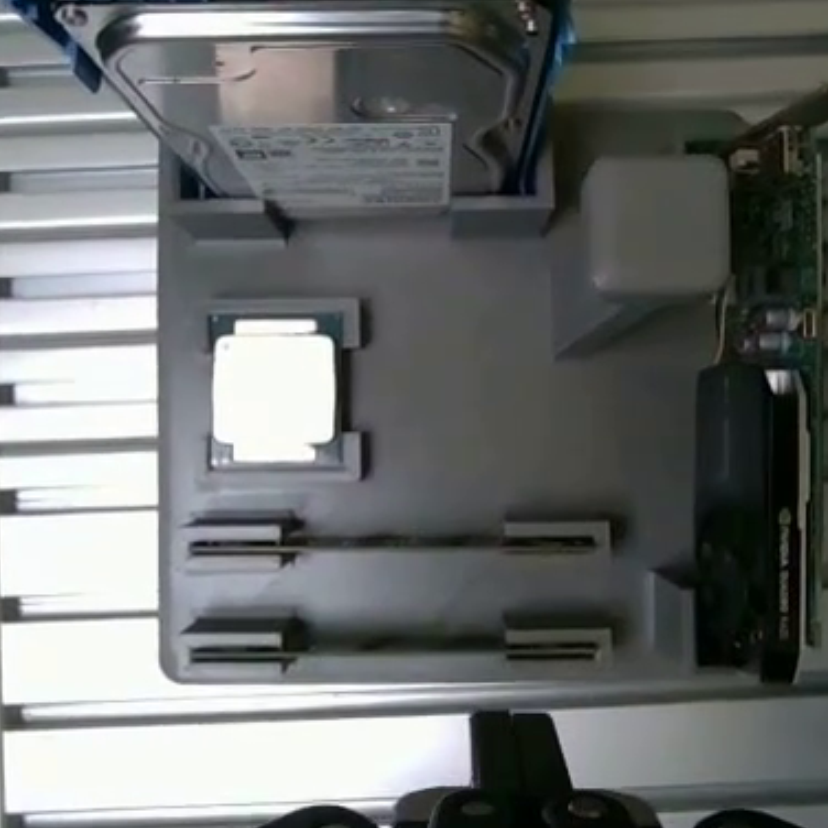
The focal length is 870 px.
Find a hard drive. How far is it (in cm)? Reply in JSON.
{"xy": [324, 64], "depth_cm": 18.6}
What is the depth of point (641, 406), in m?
0.31
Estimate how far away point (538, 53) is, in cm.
19.0
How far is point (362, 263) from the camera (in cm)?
31.6
